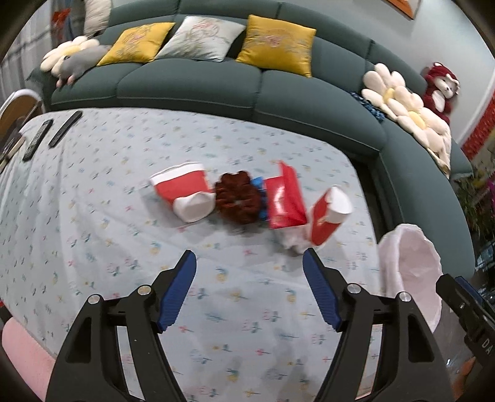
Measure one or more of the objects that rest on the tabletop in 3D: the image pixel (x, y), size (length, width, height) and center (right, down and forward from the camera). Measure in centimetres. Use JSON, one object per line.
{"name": "red and white paper cup", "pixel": [334, 207], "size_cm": [5.9, 4.1, 8.3], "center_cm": [10.8, 2.9, 25.3]}
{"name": "red plastic packet", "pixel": [286, 207], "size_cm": [8.5, 4.2, 7.1], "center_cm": [4.6, 0.2, 26.6]}
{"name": "red and white paper cup", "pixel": [185, 187], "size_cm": [9.1, 8.0, 4.5], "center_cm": [-8.9, -1.4, 26.3]}
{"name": "brown scrunchie", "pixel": [238, 200], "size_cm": [7.9, 5.9, 3.3], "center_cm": [-1.6, -0.2, 27.8]}

